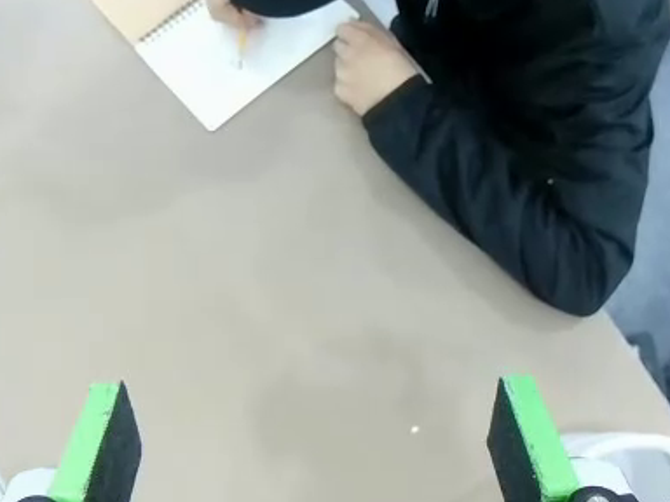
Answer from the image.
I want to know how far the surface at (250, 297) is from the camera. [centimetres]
Its depth is about 59.5 centimeters.
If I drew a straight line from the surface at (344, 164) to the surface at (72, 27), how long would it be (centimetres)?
Close to 36.9 centimeters.
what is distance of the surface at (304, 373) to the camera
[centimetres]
Looks like 57.7 centimeters.
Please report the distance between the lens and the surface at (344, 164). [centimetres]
Maybe 62.7 centimeters.
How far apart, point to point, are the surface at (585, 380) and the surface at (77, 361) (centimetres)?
49.3 centimeters
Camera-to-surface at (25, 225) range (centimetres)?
Estimated at 61.6 centimeters.
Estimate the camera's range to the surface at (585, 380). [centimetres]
I'd say 57.2 centimeters.
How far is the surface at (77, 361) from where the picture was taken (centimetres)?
Around 58.2 centimeters.
